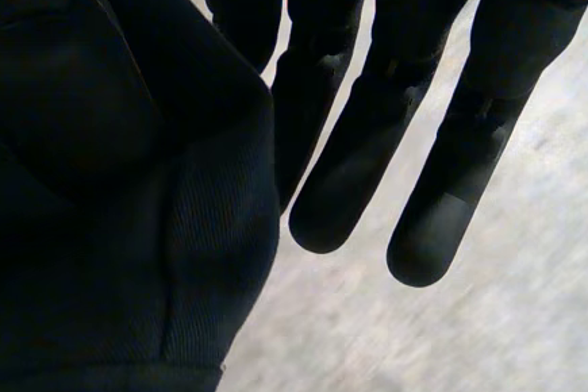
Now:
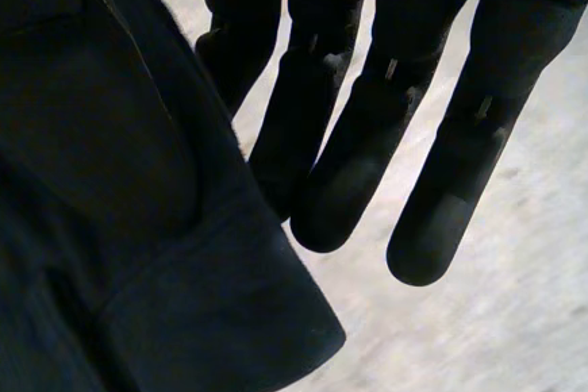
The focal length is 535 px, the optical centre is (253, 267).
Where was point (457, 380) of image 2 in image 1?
[546, 322]
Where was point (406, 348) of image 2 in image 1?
[498, 293]
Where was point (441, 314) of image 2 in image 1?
[536, 262]
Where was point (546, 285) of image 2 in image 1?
out of view
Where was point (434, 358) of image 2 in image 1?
[525, 303]
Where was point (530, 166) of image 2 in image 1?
out of view
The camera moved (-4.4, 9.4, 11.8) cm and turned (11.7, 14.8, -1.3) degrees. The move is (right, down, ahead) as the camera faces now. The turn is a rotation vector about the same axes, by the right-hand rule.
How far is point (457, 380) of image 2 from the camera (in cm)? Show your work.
Match in image 1: (546, 322)
Lens distortion: small
Without the rotation = (546, 322) rotated by (-11.7, -14.8, 1.3) degrees = (391, 430)
Parallax in x = 391 - 457 = -66 px
Pixels from centre = 391 - 253 = 138 px
Depth = (focal length * move right - pixels from centre * move ahead) / parallax = (535 * (-4.4) - 138 * 11.8) / (-66) = (-2354 - 1628.4) / (-66) = -3982.4 / (-66) = 60.3 cm
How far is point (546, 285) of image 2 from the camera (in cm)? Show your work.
Match in image 1: out of view, so can't triangulate
Depth by eye: about 68.3 cm
